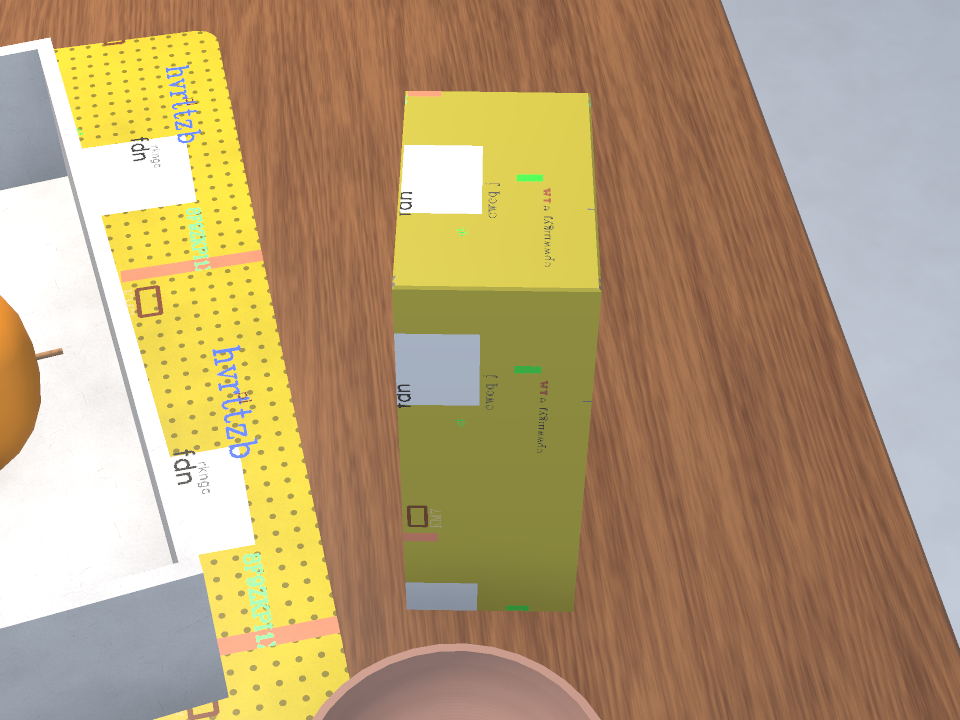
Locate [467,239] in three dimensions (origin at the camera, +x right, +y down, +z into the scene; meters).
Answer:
(-0.004, -0.036, 0.478)

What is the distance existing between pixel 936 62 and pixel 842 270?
40.5cm

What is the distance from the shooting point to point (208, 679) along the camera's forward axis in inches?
21.57

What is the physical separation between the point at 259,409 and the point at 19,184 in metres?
0.181

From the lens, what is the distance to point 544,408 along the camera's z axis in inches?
19.76

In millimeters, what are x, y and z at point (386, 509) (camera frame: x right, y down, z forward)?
(-36, 58, 617)

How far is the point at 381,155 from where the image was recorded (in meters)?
0.761

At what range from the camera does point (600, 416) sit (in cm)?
65.0

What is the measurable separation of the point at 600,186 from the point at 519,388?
0.271 m

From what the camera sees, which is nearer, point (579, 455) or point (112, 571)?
point (579, 455)

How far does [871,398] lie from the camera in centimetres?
157.6

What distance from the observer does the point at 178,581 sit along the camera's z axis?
1.652 feet

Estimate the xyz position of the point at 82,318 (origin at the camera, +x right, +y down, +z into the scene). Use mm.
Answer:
(-169, -18, 681)

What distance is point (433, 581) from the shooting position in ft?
1.876

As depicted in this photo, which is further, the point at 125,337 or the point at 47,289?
the point at 47,289

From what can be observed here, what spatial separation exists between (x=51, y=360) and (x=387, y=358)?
0.140m

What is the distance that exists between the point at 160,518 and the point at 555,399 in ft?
0.619

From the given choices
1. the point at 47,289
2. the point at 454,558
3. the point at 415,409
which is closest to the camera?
the point at 415,409

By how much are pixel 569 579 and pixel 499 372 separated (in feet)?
0.368

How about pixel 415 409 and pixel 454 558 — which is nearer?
pixel 415 409

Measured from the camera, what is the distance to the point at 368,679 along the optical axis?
1.768 ft

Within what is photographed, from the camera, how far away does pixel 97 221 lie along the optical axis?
61.6 centimetres

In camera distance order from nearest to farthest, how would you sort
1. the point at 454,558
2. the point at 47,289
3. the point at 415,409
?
the point at 415,409, the point at 454,558, the point at 47,289
